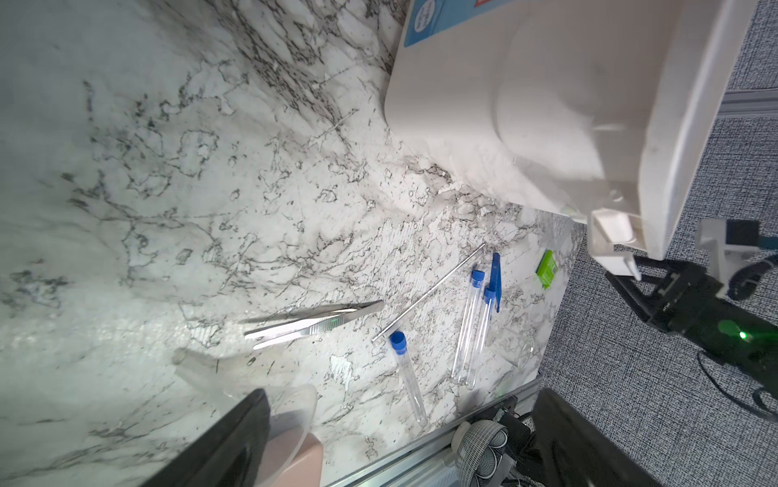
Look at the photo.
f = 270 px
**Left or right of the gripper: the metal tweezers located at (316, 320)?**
left

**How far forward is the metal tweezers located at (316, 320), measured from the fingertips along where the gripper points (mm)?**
about 106 millimetres

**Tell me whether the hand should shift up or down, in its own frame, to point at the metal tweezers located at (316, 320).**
down

